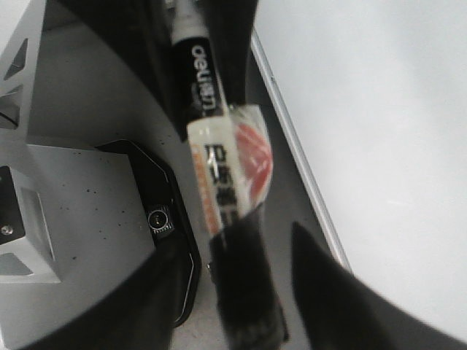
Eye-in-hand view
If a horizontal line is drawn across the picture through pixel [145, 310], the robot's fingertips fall above it.
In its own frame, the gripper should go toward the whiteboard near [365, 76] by 12.9 centimetres right and 2.8 centimetres up.
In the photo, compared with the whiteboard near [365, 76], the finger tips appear lower.
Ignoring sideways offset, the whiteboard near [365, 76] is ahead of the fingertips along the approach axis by 27.1 centimetres.
